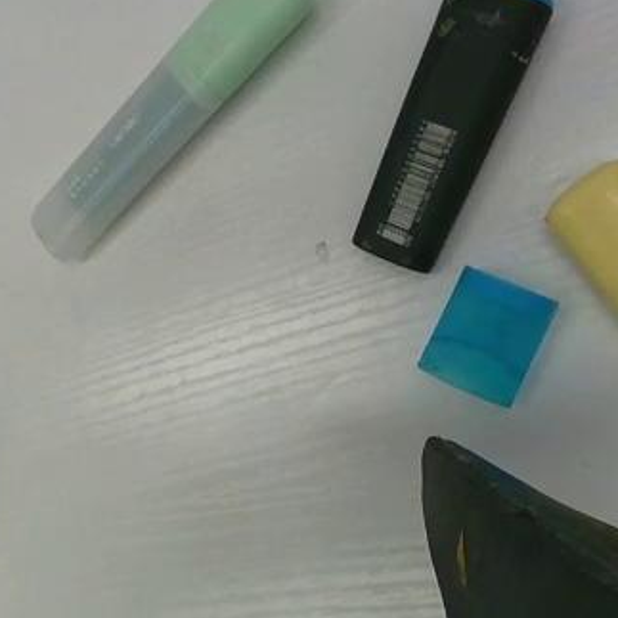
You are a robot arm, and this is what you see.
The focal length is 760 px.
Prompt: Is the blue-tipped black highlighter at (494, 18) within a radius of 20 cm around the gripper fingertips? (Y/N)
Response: Y

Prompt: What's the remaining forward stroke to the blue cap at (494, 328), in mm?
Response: 50 mm

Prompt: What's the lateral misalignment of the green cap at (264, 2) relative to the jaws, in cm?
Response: right 1.6 cm

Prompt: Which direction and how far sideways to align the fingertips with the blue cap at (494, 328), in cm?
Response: right 7.4 cm

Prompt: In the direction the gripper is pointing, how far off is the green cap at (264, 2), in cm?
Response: 13.4 cm

